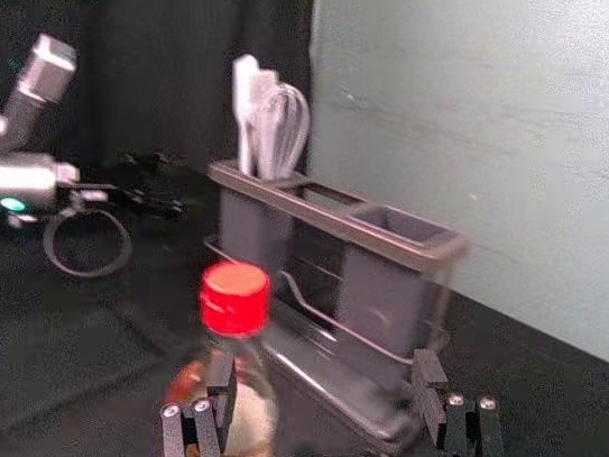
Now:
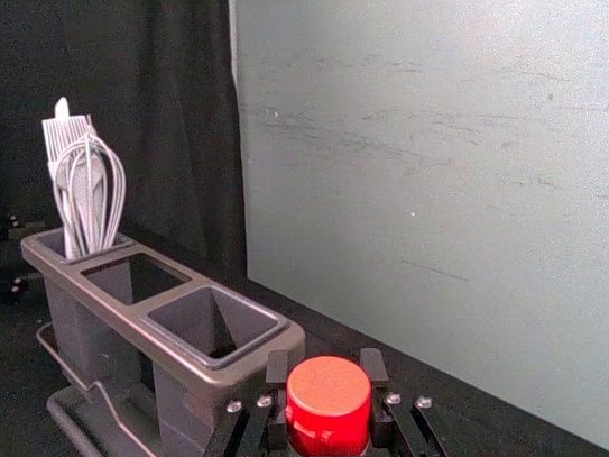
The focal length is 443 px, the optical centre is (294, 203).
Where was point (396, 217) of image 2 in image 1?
[456, 198]
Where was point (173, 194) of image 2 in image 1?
hidden
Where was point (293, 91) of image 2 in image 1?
[369, 76]
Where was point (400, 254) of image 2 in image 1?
hidden
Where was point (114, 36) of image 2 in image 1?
[214, 11]
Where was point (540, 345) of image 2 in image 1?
[579, 321]
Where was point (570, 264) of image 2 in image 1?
out of view
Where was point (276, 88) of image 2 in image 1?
[352, 72]
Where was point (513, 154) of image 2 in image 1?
[576, 148]
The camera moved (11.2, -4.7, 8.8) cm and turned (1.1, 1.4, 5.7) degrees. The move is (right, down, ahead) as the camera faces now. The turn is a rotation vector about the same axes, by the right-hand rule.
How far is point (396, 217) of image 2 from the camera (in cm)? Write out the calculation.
Same point in image 1: (456, 198)
Lens distortion: small
Without the rotation = (456, 198) rotated by (-1.1, -1.4, -5.7) degrees = (443, 191)
Shift in x = 443 − 396 = 47 px
Pixels from centre = 443 − 294 = 149 px
Depth = (focal length × move right − pixels from centre × move ahead) ÷ shift = (443 × 11.2 − 149 × 8.8) ÷ 47 = (4961.6 − 1311.2) ÷ 47 = 3650.4 ÷ 47 = 77.7 cm
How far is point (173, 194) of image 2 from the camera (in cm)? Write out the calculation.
Same point in image 1: hidden, so can't triangulate
Depth ≈ 98.2 cm
